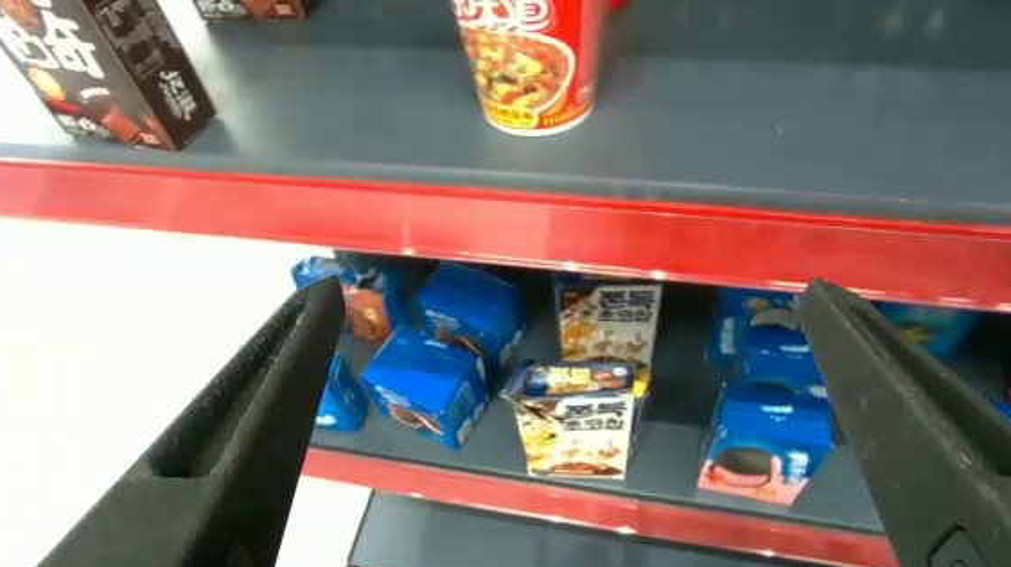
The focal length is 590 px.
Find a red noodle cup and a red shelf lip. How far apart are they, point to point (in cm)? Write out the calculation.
Red noodle cup: pixel (528, 36), depth ≈ 27.9 cm
Red shelf lip: pixel (796, 540), depth ≈ 62.6 cm
Gap in the image plane ≈ 46.7 cm
Depth gap = 62.6 − 27.9 = 34.7 cm
Total distance = √(gap in the image plane² + depth gap²) = √(46.7² + 34.7²) = 58.2 cm
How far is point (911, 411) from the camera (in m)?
0.086
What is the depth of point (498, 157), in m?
0.321
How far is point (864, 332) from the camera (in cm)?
10.2
